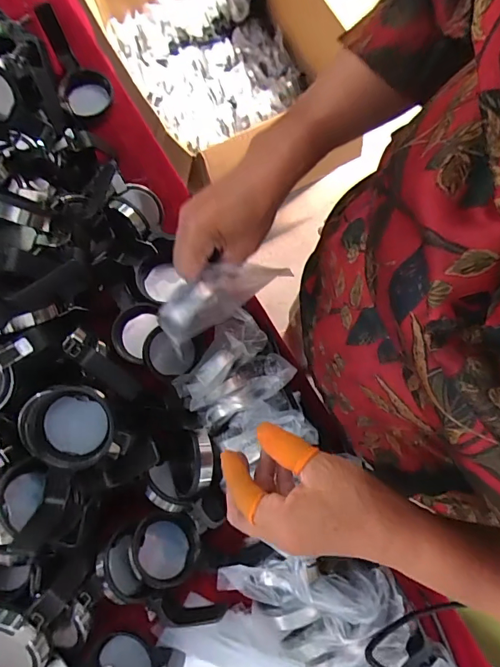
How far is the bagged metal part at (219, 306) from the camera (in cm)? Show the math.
Edge pixels: (173, 346), (289, 269)
True size ≈ 12.6 cm
Apparent size = √((289 − 173)² + (346 − 269)²) = 139 px
Focal length ≈ 430 px
Depth = focal length × true size / apparent size = 430 × 12.6 / 139 = 39.0 cm
